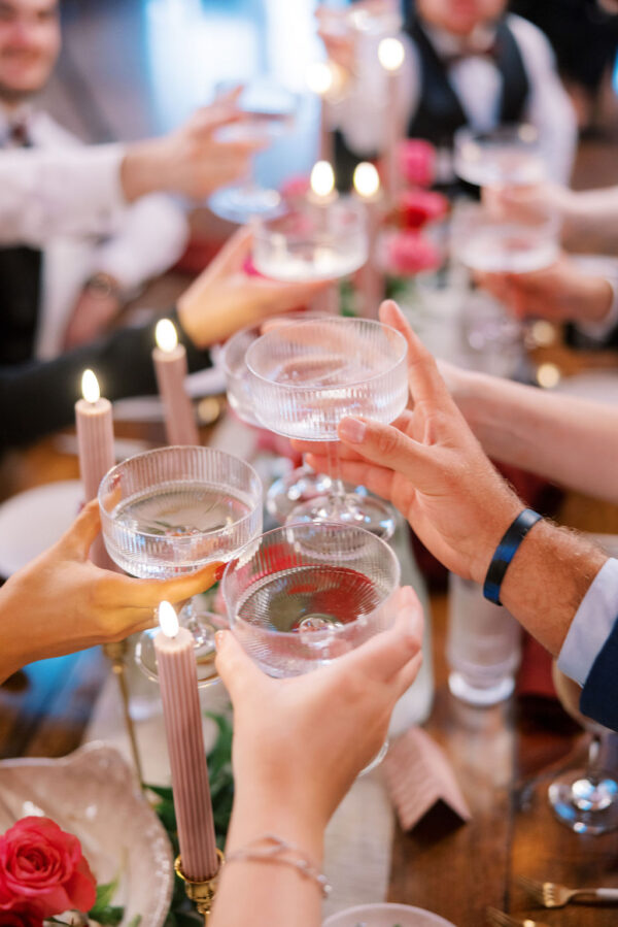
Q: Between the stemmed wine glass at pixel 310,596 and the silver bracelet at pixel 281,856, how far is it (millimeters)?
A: Around 193 millimeters.
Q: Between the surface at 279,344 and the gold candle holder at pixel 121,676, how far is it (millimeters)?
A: Around 272 millimeters.
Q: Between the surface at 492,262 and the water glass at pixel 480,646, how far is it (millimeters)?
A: Around 547 millimeters.
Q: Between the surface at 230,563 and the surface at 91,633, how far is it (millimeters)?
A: Around 99 millimeters.
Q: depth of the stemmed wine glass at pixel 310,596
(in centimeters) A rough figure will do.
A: Around 91 centimeters.
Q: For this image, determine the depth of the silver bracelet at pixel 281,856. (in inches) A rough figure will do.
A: Around 30 inches.
